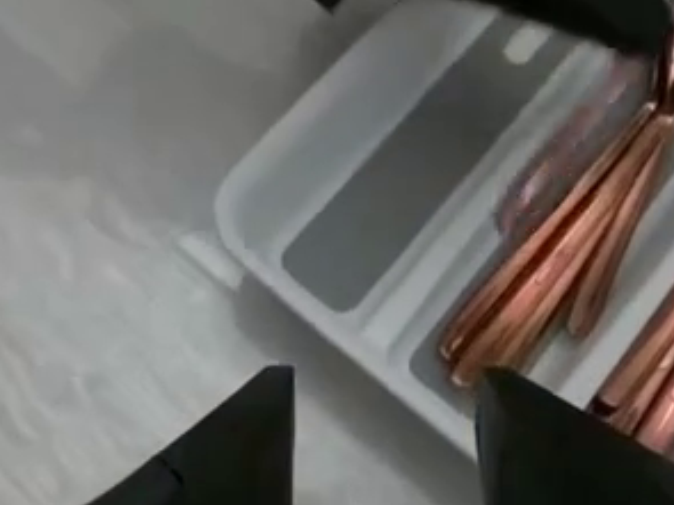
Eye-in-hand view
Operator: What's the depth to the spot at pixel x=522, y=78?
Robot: Roughly 29 cm
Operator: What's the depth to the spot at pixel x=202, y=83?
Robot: Roughly 28 cm
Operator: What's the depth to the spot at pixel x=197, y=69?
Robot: Roughly 29 cm
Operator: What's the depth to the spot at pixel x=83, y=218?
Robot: Roughly 26 cm
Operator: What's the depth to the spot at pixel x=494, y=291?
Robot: Roughly 24 cm
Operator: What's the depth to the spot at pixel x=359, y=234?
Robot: Roughly 26 cm
